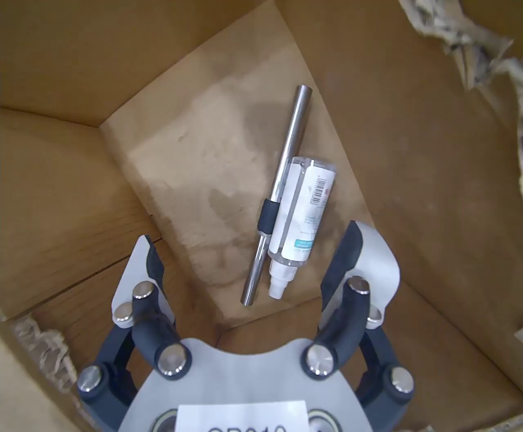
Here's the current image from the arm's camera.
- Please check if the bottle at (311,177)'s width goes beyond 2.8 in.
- no
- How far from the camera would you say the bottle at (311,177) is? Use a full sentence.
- The distance between the lens and the bottle at (311,177) is 16.1 cm.
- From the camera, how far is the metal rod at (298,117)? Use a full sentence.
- From where the picture was taken, the metal rod at (298,117) is about 17.6 cm away.
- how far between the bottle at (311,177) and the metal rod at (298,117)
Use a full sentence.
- Between the bottle at (311,177) and the metal rod at (298,117), the distance is 6.1 cm.
